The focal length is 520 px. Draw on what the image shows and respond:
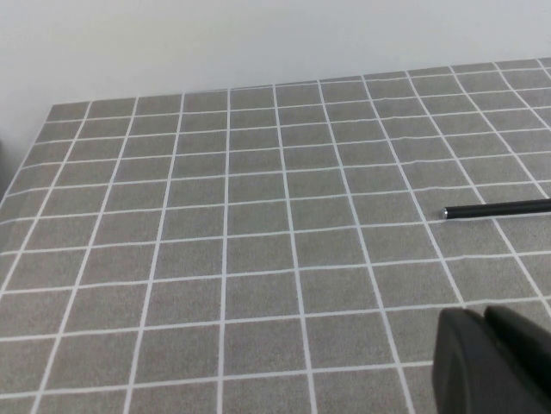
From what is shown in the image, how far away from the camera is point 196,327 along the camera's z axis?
31.0 centimetres

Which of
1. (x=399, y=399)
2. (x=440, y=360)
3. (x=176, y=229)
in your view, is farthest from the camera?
(x=176, y=229)

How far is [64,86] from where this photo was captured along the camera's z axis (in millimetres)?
554

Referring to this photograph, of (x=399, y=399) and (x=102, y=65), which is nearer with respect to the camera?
(x=399, y=399)

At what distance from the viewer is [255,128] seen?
1.650 feet

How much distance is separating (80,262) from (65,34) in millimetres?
275

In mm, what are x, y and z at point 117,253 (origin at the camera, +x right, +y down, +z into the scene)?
(-109, 28, 367)

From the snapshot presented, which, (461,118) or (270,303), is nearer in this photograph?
(270,303)

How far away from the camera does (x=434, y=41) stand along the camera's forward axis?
0.56 m

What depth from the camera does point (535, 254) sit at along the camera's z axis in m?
0.35

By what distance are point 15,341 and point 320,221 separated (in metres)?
0.21

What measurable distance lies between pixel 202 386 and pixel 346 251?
13.5 cm

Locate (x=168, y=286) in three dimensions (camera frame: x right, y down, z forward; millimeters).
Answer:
(-68, 47, 338)

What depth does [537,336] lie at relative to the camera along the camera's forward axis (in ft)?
0.31

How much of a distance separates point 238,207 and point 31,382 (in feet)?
0.60

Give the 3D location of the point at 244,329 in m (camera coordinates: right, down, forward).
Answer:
(-0.016, 0.068, 0.307)

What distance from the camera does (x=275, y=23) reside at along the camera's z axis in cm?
53.5

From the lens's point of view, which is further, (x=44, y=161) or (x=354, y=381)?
(x=44, y=161)

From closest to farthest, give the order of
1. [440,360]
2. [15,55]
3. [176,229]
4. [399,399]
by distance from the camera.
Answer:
[440,360] < [399,399] < [176,229] < [15,55]

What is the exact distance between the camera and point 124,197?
0.42m

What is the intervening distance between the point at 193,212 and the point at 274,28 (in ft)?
0.80

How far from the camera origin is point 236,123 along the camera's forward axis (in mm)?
511

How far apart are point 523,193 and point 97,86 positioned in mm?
427
